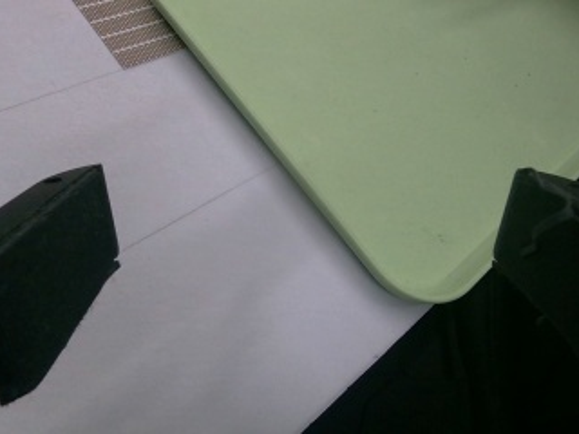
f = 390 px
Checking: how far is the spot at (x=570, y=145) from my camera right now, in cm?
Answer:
27.8 cm.
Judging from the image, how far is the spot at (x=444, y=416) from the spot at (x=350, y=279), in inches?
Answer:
3.1 in.
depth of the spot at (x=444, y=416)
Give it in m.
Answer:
0.190 m.
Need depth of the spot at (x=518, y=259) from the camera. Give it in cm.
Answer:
8.4 cm.
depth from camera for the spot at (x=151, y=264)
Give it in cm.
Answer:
17.2 cm.
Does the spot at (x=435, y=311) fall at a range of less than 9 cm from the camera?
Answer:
Nope.
